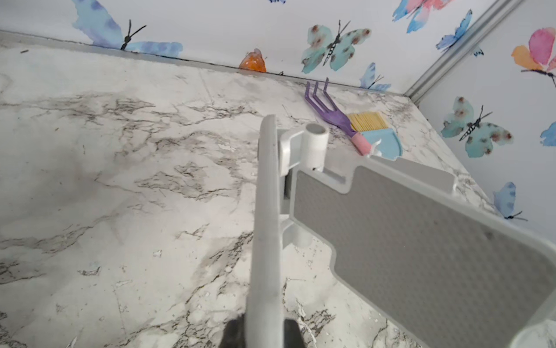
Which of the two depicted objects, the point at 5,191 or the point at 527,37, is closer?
the point at 5,191

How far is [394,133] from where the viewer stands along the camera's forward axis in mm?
593

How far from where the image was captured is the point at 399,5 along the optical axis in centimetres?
55.3

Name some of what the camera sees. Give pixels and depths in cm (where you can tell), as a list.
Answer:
- brush (374, 128): 55.8 cm
- phone stand (423, 257)
- marble table (58, 215): 21.2 cm
- purple rake (324, 107): 51.3 cm

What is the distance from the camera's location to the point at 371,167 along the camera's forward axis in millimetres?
90

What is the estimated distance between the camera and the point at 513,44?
0.683 meters

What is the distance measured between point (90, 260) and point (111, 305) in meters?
0.035

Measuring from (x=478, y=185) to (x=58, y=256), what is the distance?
0.839 metres

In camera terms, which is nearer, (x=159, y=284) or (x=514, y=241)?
(x=514, y=241)

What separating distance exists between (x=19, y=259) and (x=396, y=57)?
2.390ft

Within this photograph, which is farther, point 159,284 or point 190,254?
point 190,254

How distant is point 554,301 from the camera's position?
67mm

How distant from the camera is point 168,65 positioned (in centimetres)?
36.8

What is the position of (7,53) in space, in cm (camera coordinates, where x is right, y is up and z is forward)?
(-25.8, 10.7, 25.8)

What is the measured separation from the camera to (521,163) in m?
0.687

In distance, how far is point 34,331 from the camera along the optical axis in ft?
0.564

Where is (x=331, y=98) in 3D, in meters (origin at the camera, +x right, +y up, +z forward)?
(0.095, 0.128, 0.541)

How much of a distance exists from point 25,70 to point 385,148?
1.690 feet
